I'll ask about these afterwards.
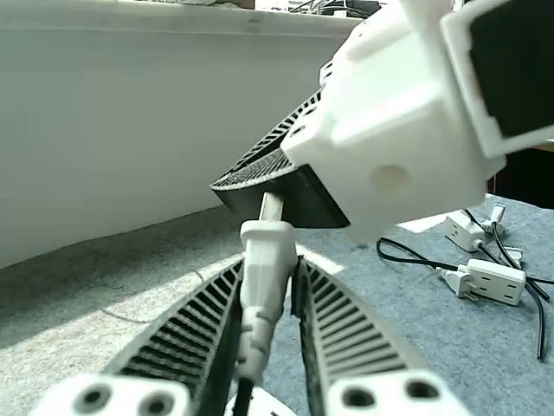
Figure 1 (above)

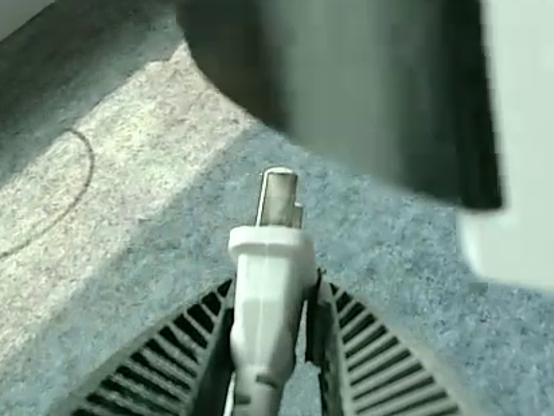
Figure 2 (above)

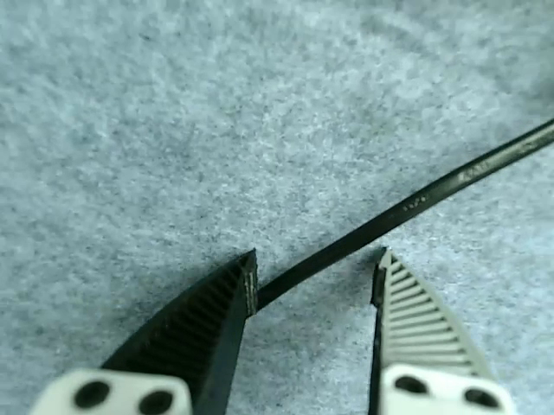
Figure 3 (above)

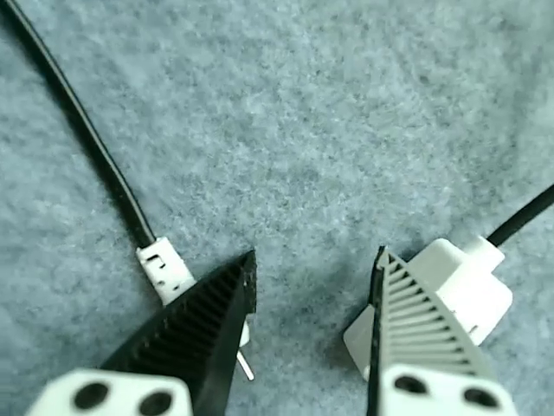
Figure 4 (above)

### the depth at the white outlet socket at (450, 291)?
12.6 cm

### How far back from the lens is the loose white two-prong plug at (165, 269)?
12.1 cm

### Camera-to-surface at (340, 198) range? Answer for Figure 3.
11.7 cm

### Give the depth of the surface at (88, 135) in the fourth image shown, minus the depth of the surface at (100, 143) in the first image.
-34.5 cm

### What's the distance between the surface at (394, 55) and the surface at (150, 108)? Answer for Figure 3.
6.4 cm

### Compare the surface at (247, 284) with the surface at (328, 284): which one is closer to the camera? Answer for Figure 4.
the surface at (247, 284)

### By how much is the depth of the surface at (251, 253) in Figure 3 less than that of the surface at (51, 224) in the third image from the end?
22.1 cm

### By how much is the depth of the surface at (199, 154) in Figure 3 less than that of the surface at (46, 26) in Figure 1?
26.8 cm

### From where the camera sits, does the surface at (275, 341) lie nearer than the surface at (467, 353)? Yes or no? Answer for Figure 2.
yes

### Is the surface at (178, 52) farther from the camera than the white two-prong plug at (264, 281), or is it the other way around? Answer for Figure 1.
the surface at (178, 52)

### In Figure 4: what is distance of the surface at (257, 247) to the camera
13.0 cm

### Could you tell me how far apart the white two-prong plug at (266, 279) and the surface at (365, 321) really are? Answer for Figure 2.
1.9 cm

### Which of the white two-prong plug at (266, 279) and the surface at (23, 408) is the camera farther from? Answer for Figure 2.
the surface at (23, 408)

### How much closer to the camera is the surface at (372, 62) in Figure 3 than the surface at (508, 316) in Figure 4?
7.2 cm

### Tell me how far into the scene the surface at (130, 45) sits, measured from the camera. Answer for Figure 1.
44.2 cm

